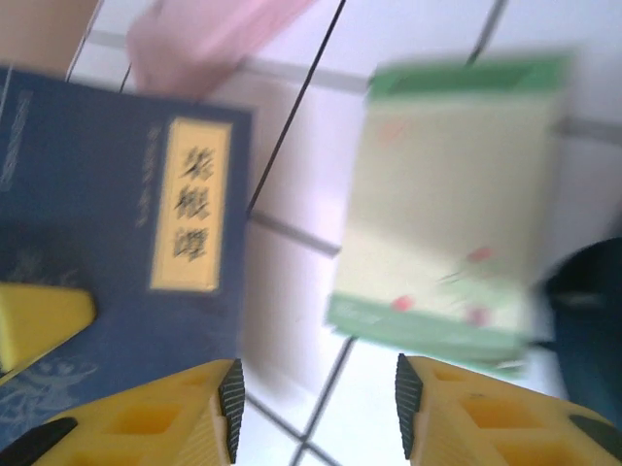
Prompt: Imagine wiping the image blank with a sideways stroke beginning at the left border. Does the green booklet at (456, 194) vanish ahead of the centre point? Answer in JSON.
Response: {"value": "no"}

Prompt: Which side of the green booklet at (456, 194), right or left in the image, would need padding to protect it from a sideways knock against the navy booklet at (116, 242)? Answer in JSON.
Response: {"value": "left"}

